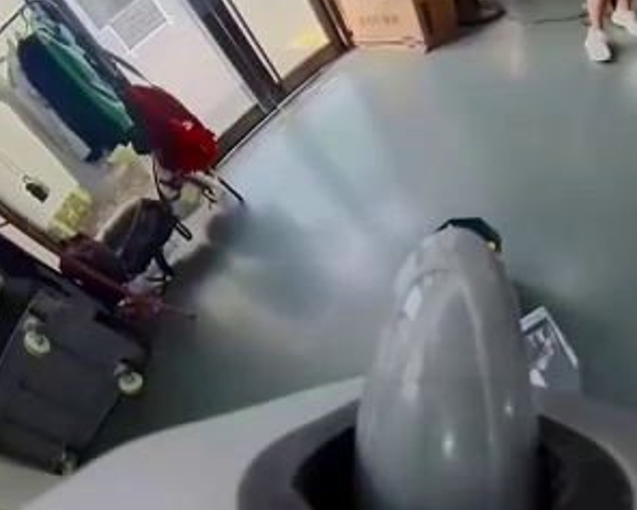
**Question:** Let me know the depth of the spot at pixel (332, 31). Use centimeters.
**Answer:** It's about 224.7 cm away.

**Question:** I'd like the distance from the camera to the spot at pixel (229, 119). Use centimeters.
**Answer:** Approximately 223.7 cm.

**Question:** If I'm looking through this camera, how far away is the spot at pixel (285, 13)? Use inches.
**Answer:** Maybe 79.8 in.

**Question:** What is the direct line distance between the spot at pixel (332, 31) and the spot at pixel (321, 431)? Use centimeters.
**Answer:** The distance is about 281.8 cm.

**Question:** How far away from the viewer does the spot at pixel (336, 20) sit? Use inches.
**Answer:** Roughly 85.9 in from the viewpoint.

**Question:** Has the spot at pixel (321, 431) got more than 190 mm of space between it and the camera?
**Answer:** nope

